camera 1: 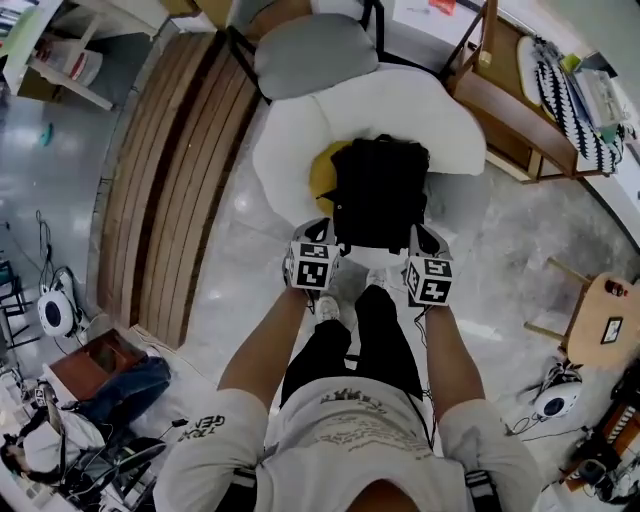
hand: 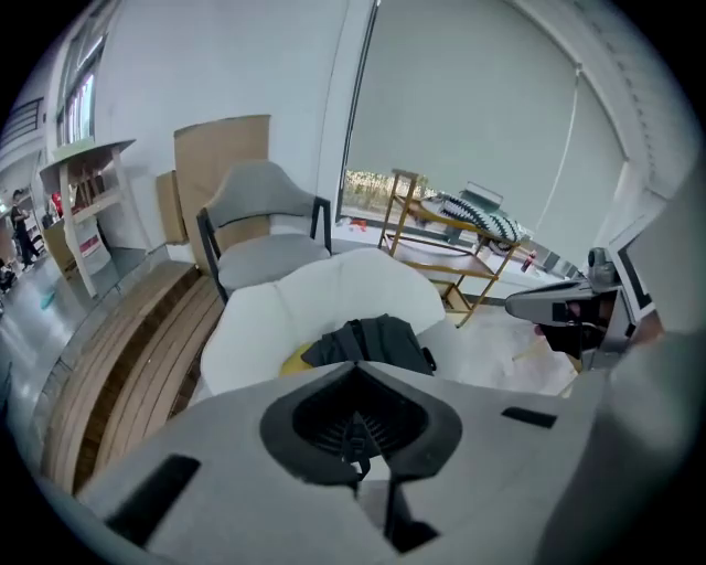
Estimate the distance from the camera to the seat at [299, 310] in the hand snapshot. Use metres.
0.550

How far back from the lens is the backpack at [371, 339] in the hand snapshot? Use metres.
0.478

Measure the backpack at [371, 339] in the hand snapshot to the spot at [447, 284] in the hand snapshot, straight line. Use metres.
0.941

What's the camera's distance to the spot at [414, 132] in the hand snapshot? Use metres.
0.740

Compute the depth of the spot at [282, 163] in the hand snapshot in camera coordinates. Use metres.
0.690

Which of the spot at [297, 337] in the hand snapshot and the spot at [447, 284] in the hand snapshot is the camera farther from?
spot at [447, 284] in the hand snapshot

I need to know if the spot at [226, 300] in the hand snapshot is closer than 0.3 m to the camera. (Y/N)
N

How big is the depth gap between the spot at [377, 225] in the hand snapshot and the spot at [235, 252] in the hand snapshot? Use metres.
0.560

